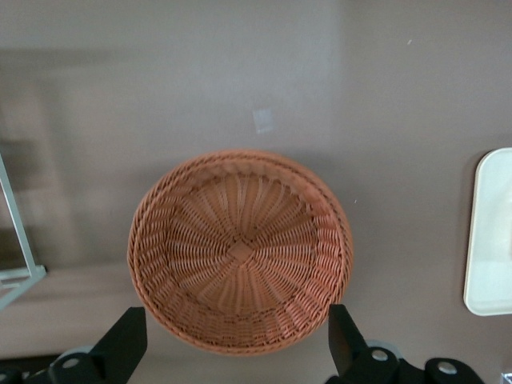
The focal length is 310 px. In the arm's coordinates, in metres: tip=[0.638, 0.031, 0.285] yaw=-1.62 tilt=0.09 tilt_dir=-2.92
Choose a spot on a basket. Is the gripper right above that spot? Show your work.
Basket: pixel (239, 250)
Spot straight below the gripper: (243, 184)
Offset right in the image ≈ -0.008 m
Offset up in the image ≈ -0.098 m
Image right, in the arm's axes = (cos(yaw), sin(yaw)) = (cos(-1.62), sin(-1.62)) = (-0.049, -0.999)
Image up, in the arm's axes = (-sin(yaw), cos(yaw)) = (0.999, -0.049)
Move = offset right × image right + offset up × image up = -0.008 × (-0.049, -0.999) + (-0.098) × (0.999, -0.049) = (-0.098, 0.013) m
Target = tip + move = (0.638, 0.031) + (-0.098, 0.013) = (0.540, 0.044) m
Length of the move = √((-0.098)² + 0.013²) = 0.099 m
Lined up (within 0.02 m)? 0.099 ≥ 0.02, so no
